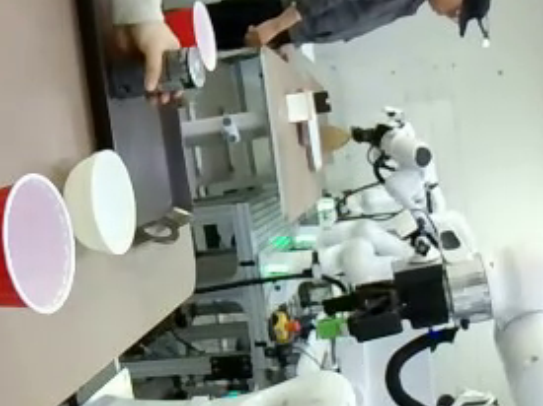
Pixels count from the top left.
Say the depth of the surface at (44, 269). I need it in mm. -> approx. 493 millimeters
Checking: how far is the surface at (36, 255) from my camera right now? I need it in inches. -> approx. 19.3 inches
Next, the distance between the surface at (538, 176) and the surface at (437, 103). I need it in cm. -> approx. 93.5 centimeters
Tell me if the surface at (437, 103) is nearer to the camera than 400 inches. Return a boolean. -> true
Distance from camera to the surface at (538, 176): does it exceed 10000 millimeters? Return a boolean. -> false
